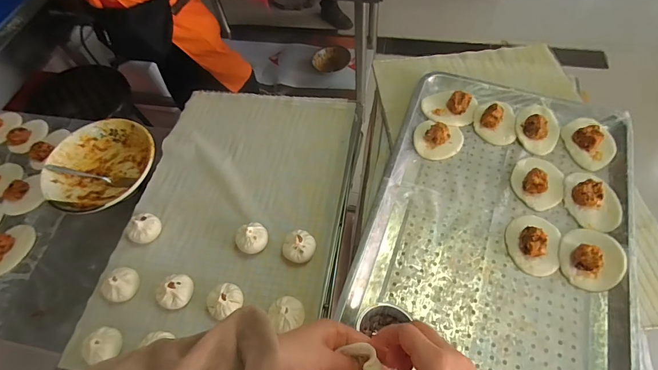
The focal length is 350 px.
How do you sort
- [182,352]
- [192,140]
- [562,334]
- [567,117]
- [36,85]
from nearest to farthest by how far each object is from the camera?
1. [182,352]
2. [562,334]
3. [567,117]
4. [192,140]
5. [36,85]

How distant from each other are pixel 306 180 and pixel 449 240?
28.1 centimetres

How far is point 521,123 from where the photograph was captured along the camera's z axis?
63.2cm

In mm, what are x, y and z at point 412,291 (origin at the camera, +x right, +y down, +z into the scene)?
(126, 160, 517)

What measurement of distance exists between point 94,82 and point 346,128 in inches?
33.84

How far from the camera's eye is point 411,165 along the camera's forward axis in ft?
2.037

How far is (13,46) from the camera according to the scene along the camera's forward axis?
0.952 meters

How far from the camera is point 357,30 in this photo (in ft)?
4.010

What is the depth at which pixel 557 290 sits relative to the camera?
1.657 feet

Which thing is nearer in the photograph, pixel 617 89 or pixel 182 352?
pixel 182 352

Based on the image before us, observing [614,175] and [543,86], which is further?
[543,86]

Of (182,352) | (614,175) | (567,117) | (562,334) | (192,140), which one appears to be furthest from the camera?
(192,140)

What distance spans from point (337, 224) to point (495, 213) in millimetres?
264

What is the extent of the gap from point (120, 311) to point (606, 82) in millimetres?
2361

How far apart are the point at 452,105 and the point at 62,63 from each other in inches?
63.66

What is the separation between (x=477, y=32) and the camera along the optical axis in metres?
2.061

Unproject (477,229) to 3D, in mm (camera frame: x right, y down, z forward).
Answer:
(239, 73, 556)

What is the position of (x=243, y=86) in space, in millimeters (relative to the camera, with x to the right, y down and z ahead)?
(-301, -346, 1238)

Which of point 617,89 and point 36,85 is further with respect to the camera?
point 617,89

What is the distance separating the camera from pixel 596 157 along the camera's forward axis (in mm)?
588

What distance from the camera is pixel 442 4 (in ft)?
6.638

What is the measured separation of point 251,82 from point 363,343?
112.4 centimetres

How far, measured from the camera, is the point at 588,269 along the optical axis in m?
0.492
